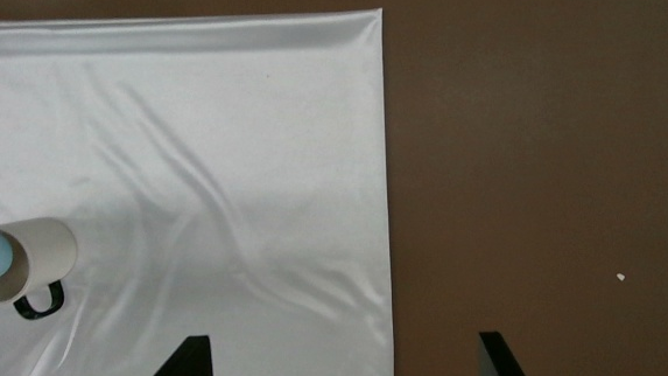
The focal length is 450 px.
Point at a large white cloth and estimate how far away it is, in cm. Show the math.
Position in the image: (205, 151)
Edges: (74, 232), (387, 232)
Apparent size = 387 - 74 = 313 px
True size ≈ 41.9 cm
Depth = focal length · true size / apparent size = 450 · 41.9 / 313 = 60.2 cm
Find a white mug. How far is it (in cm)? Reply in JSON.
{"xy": [42, 243], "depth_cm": 54.3}
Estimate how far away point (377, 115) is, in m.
0.579
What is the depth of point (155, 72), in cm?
58.2
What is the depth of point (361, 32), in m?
0.572
